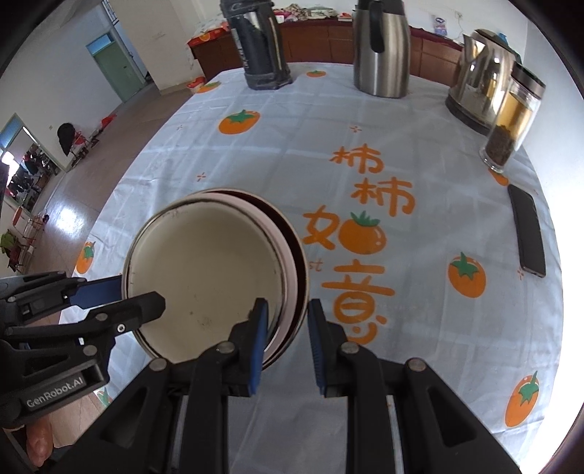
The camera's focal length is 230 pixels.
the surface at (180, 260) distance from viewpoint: 152 mm.
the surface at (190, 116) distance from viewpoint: 472 mm.
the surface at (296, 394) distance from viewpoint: 194 mm.
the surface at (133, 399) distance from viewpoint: 48 mm.
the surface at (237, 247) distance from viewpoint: 144 mm.
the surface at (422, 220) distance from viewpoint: 245 mm.
